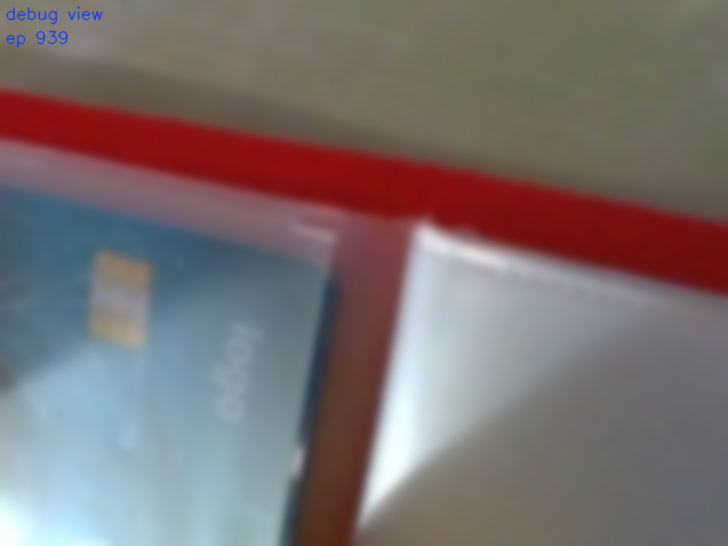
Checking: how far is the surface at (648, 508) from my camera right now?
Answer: About 78 millimetres
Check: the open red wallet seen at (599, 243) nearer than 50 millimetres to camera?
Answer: No
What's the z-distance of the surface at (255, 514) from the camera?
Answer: About 92 millimetres
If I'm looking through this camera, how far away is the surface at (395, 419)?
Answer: About 84 millimetres
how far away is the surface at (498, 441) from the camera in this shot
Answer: About 81 millimetres
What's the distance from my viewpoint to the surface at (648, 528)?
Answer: About 78 millimetres
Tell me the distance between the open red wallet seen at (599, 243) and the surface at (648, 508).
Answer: About 26 millimetres
